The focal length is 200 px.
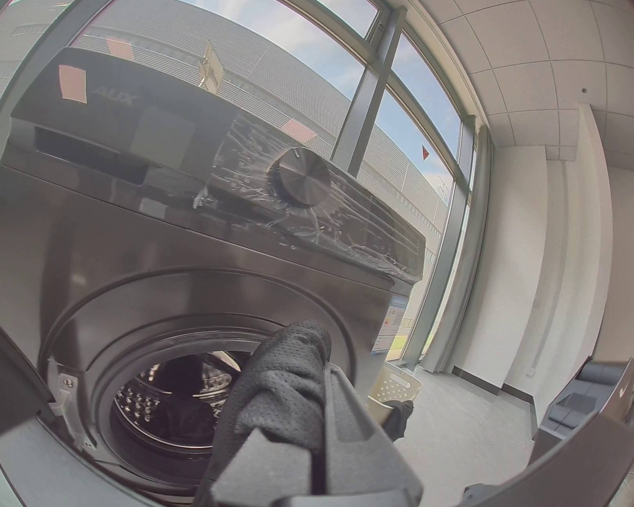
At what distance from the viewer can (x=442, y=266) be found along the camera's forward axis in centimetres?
182.1

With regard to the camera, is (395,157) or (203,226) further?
(395,157)

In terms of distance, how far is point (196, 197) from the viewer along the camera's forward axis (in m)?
0.146

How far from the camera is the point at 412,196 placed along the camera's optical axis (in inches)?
58.03

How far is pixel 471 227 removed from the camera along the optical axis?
1.822m

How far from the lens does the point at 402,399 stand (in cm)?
78.2

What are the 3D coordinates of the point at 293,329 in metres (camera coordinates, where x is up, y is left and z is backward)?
(-0.033, 0.010, -0.084)

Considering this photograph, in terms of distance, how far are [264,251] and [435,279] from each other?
206.8 centimetres

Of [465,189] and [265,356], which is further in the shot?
[465,189]

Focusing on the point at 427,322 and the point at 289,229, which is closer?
the point at 289,229

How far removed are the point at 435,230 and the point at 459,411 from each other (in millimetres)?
1576

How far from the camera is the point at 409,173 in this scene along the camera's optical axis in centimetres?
140.6

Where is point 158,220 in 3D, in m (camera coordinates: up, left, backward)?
(0.027, 0.126, -0.136)

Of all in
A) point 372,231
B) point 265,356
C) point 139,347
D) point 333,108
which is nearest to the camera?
point 265,356

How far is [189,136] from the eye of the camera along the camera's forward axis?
5.26 inches

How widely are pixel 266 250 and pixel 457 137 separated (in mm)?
2621

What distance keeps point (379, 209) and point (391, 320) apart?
0.198 m

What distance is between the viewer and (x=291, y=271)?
212 millimetres

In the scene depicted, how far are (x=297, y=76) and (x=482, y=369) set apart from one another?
292.4 centimetres

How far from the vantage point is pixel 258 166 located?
17.2 cm

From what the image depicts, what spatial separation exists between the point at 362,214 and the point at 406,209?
1.384 m

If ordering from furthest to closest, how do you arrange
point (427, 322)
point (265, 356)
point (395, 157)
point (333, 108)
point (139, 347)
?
1. point (427, 322)
2. point (395, 157)
3. point (333, 108)
4. point (139, 347)
5. point (265, 356)

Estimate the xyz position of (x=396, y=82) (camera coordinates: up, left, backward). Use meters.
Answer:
(1.155, -0.539, -1.065)
